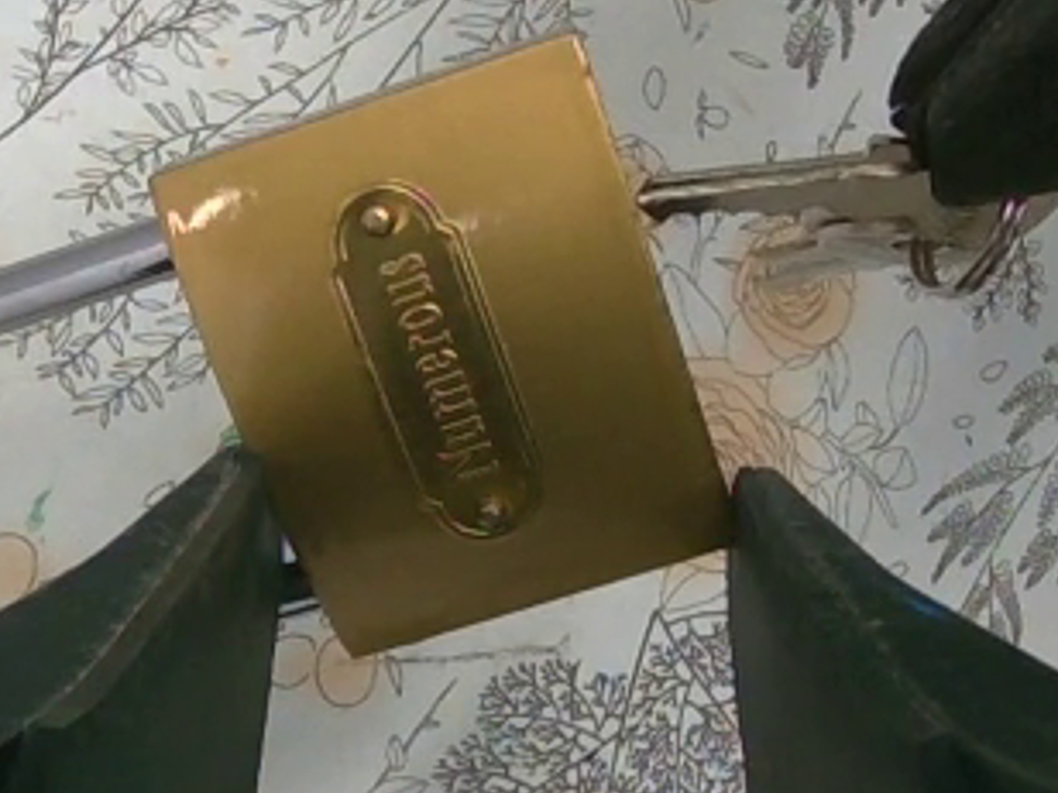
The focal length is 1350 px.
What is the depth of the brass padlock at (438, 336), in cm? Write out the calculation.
Physical size ≈ 5.5 cm
Edges: (361, 105), (528, 606)
Size in pixels = √((528 − 361)² + (606 − 105)²) = 528 px
Depth = focal length × physical size / size in pixels = 1350 × 5.5 / 528 = 14.1 cm
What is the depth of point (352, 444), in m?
0.136
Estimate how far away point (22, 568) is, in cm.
22.6
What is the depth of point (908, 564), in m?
0.271
